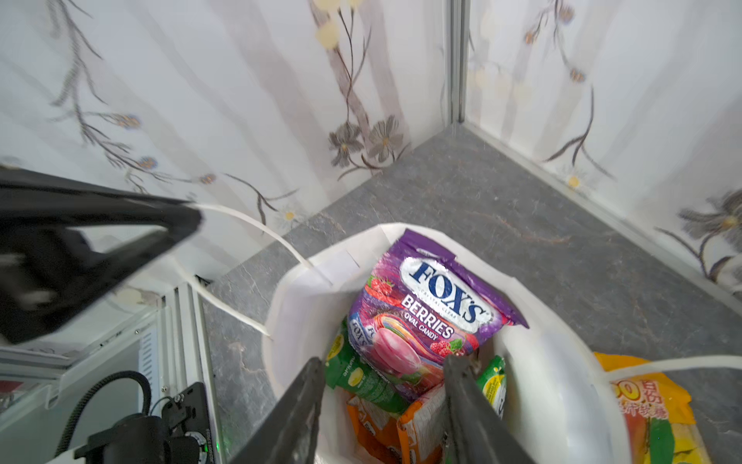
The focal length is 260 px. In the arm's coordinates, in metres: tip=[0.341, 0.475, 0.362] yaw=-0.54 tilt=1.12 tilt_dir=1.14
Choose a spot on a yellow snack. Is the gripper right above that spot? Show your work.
Yellow snack: pixel (659, 418)
Where the gripper would land: (421, 412)
Offset right in the picture ≈ 0.228 m
Offset up in the picture ≈ -0.001 m
Picture right, in the arm's axes = (cos(yaw), sin(yaw)) = (cos(-0.54), sin(-0.54)) = (0.858, -0.514)
Picture up, in the arm's axes = (-sin(yaw), cos(yaw)) = (0.514, 0.858)
Move = offset right × picture right + offset up × picture up = 0.228 × (0.858, -0.514) + (-0.001) × (0.514, 0.858) = (0.195, -0.118) m
New position = tip + move = (0.341, 0.475) + (0.195, -0.118) = (0.536, 0.357) m
Length of the move = √(0.195² + (-0.118)²) = 0.228 m
Lined up (within 0.02 m)? 0.228 ≥ 0.02, so no
